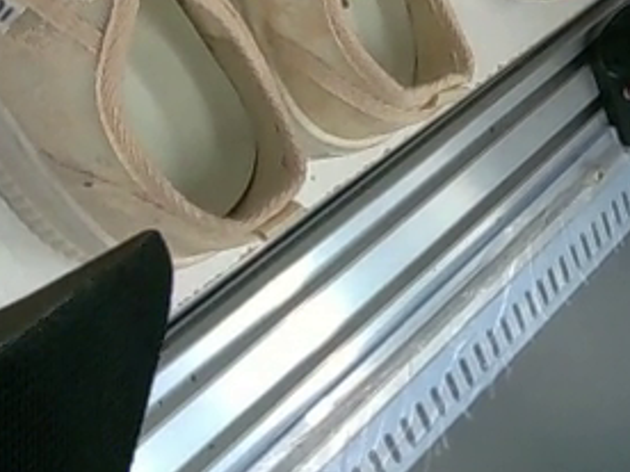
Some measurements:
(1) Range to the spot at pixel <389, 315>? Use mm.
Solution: I'd say 423 millimeters.
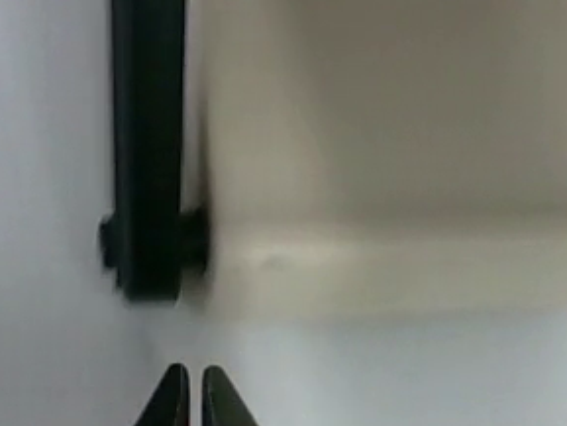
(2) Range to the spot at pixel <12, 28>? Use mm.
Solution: I'd say 192 millimeters.
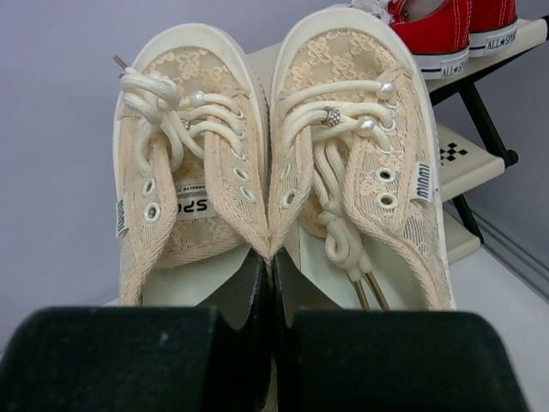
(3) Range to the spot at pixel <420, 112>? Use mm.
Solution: I'd say 173 millimeters.
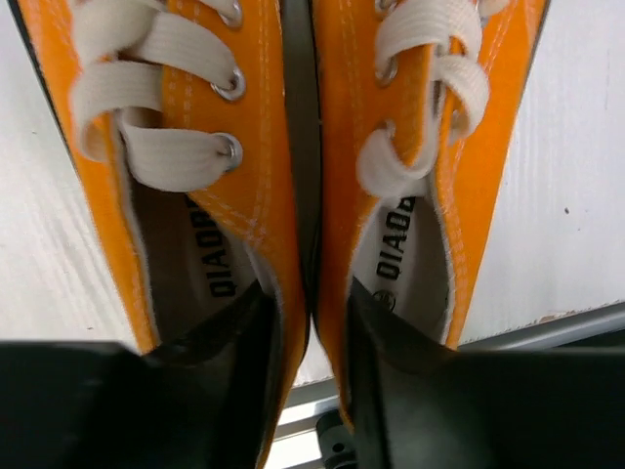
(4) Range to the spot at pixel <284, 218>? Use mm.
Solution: I'd say 110 millimeters.
